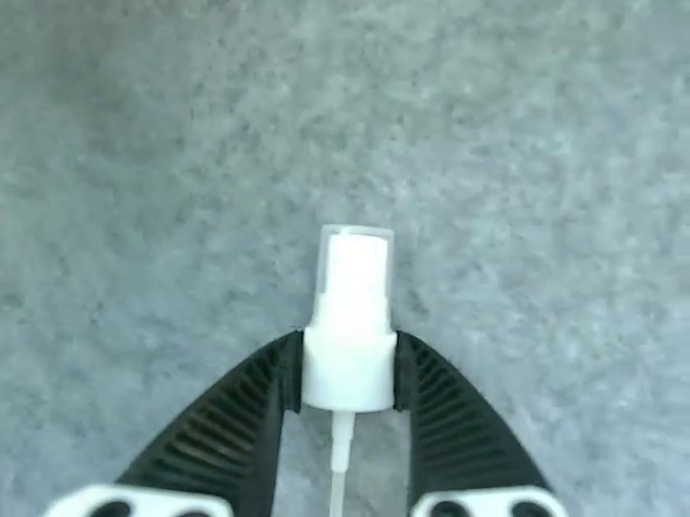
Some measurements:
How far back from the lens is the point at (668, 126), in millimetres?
106
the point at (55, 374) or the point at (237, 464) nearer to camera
point at (237, 464)
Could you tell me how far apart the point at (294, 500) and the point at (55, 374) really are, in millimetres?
78
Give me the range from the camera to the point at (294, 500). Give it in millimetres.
129
